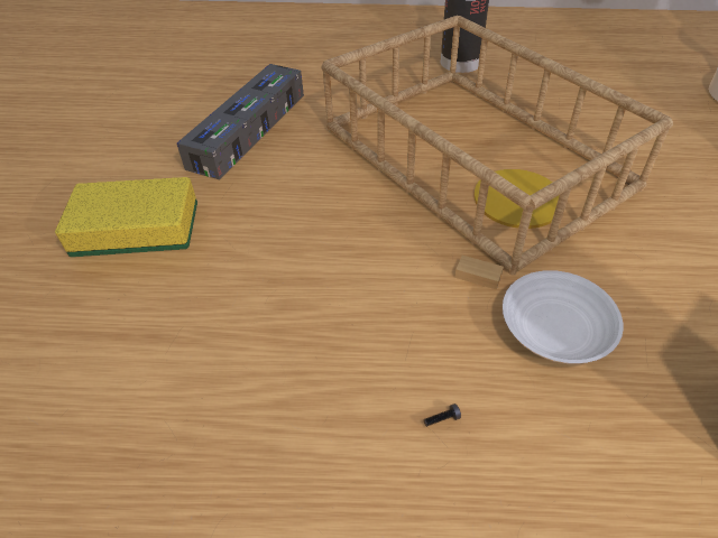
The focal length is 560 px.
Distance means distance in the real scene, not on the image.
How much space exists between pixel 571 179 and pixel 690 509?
0.255 m

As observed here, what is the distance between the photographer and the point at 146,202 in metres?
0.529

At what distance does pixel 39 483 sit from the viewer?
382mm

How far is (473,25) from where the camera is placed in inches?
25.90

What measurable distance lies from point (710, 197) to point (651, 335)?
21.5cm

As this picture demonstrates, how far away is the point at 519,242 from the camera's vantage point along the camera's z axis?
1.528 feet

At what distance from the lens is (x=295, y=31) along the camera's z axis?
2.786 feet

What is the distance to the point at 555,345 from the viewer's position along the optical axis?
0.437 metres

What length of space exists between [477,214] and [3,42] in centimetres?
76.5

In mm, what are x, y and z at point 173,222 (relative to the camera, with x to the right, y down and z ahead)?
(-165, -42, 509)

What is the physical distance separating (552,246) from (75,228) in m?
0.429

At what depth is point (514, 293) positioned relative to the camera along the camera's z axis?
0.459 meters

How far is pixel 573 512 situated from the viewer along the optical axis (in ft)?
1.156

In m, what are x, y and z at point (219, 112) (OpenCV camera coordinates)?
(-0.154, -0.174, 0.628)
